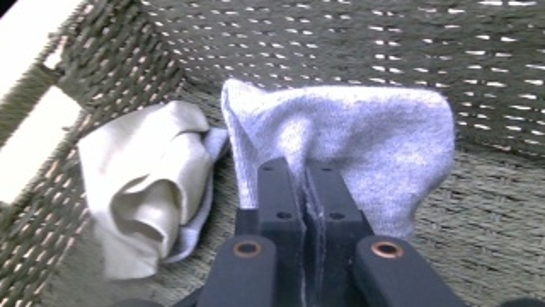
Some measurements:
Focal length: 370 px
* **breadth of the cloth seen at x=145, y=156 (centimeters):** 7.6
* **closer: the cloth seen at x=145, y=156 or the basket:** basket
